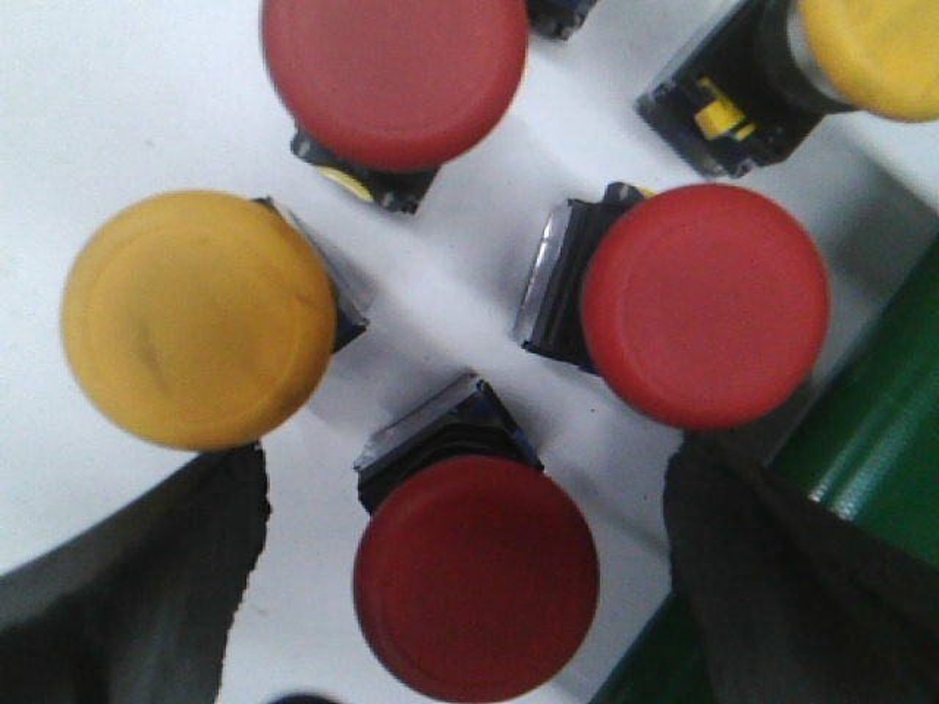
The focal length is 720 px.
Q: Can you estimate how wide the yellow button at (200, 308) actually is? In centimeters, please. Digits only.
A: 3.8
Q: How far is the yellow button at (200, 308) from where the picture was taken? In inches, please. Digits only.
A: 4.1
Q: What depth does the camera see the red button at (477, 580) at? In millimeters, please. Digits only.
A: 109
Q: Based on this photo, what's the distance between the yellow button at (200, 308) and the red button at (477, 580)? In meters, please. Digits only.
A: 0.057
